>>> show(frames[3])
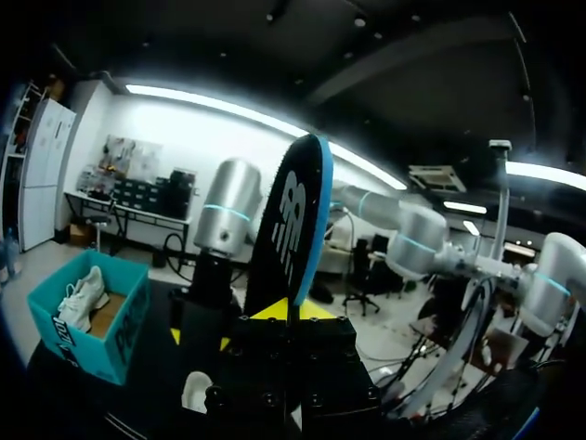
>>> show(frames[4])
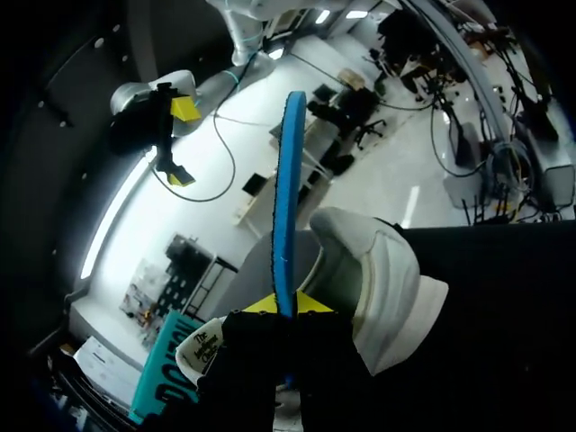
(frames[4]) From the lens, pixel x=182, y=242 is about 2.27 metres away.
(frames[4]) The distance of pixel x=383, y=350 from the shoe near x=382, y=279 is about 0.05 metres.
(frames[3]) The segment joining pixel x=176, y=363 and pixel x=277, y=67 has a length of 3.32 metres.
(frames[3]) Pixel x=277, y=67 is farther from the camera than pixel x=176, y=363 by 1.96 metres.
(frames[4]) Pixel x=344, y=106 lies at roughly 2.81 metres from the camera.
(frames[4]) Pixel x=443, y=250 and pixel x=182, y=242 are 2.67 metres apart.
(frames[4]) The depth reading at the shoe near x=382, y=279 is 0.10 metres.
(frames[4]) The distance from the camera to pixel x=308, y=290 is 0.14 metres.
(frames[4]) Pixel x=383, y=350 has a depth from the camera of 0.09 metres.
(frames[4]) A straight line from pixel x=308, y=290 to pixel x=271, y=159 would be 3.18 metres long.
